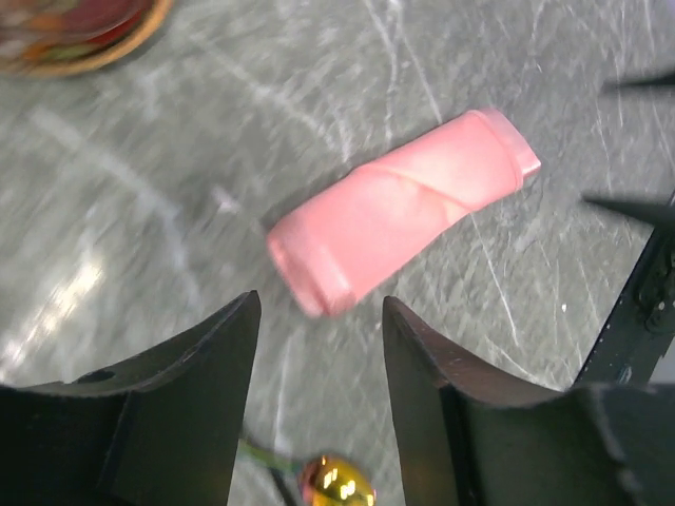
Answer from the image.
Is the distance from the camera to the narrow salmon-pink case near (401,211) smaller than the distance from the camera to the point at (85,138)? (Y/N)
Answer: N.
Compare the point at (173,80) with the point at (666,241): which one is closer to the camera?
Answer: point at (173,80)
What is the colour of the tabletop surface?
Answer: The surface is grey with lighter, whitish veins.
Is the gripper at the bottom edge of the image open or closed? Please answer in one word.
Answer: Open
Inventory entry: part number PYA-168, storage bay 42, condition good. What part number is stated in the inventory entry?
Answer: The part number stated in the entry is PYA-168.
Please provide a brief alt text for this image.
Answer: Gripper above a pink object on a marbled surface
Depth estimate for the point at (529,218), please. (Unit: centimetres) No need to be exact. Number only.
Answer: 43
